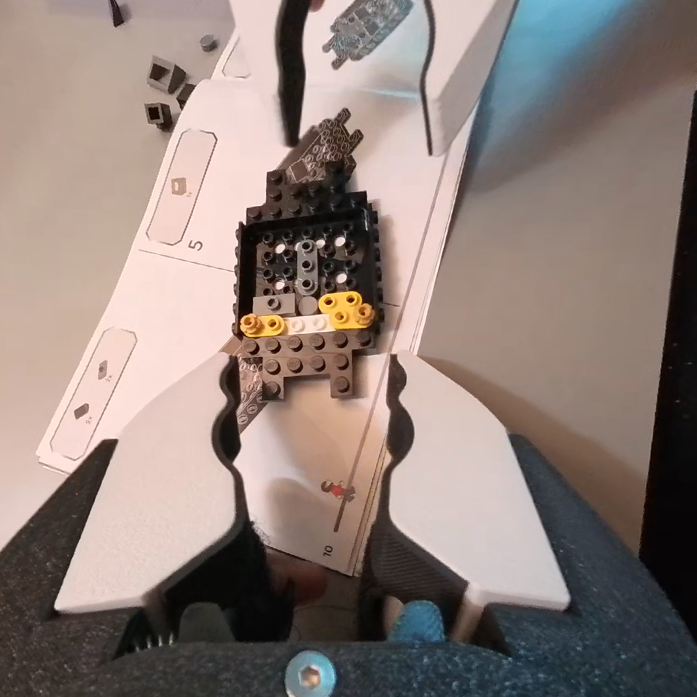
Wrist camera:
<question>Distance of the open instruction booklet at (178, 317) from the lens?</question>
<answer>The open instruction booklet at (178, 317) sits about 16.8 centimeters away.</answer>
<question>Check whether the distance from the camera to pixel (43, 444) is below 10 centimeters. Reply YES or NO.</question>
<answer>NO.</answer>
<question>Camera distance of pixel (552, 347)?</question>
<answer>I'd say 14.9 centimeters.</answer>
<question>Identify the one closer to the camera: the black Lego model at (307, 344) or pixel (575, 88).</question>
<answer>Going with the black Lego model at (307, 344).</answer>
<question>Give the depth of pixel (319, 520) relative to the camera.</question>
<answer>13.3 centimeters, roughly.</answer>
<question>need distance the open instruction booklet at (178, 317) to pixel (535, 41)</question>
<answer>My estimate is 19.1 centimeters.</answer>
